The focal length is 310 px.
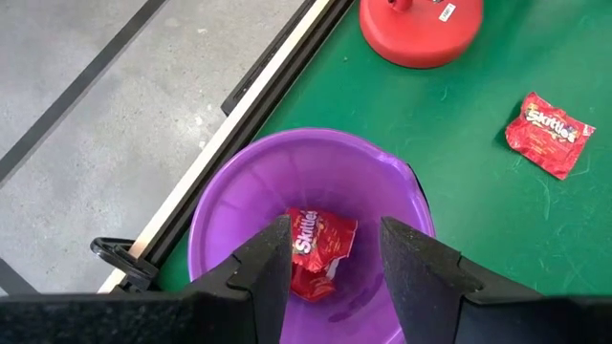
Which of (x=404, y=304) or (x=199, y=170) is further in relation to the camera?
(x=199, y=170)

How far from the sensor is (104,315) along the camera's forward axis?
0.035 meters

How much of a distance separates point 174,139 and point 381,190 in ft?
3.946

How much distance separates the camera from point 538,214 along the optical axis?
1.104 feet

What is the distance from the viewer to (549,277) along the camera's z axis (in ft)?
1.055

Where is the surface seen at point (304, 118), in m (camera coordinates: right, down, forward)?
(-0.005, -0.068, 0.375)

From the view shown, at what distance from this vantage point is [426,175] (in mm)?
353

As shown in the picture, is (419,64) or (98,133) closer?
(419,64)

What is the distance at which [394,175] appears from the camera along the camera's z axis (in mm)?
217

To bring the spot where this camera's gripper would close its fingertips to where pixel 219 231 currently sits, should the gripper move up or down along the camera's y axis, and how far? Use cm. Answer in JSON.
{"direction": "down", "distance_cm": 2.4}

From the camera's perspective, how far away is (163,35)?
4.559 feet

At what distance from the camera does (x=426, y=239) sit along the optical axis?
85mm

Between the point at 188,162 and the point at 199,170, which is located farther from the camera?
the point at 188,162

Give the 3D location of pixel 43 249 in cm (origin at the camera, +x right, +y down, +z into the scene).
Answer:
(-104.0, 29.3, 120.1)

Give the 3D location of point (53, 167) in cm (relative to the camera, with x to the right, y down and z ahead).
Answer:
(-106.7, -3.1, 127.9)

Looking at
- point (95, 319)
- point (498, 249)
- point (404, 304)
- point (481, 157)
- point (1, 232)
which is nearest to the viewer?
point (95, 319)

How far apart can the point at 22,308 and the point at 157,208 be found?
1.305m

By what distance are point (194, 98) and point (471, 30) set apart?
1.168 meters

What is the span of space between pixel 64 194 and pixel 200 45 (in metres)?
0.840

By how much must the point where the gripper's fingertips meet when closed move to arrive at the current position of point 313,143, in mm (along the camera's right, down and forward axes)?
(-7, -43, 124)

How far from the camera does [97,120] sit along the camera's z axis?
1.315 m

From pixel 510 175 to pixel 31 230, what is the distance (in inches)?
63.46

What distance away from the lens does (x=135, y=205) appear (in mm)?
1216

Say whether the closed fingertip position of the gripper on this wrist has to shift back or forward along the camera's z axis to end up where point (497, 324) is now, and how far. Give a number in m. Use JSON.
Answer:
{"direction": "back", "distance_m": 0.060}

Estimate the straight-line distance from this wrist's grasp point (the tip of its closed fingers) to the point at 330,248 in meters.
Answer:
0.188

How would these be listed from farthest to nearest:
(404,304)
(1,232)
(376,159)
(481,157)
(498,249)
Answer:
1. (1,232)
2. (481,157)
3. (498,249)
4. (376,159)
5. (404,304)

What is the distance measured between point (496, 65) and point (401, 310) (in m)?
0.397
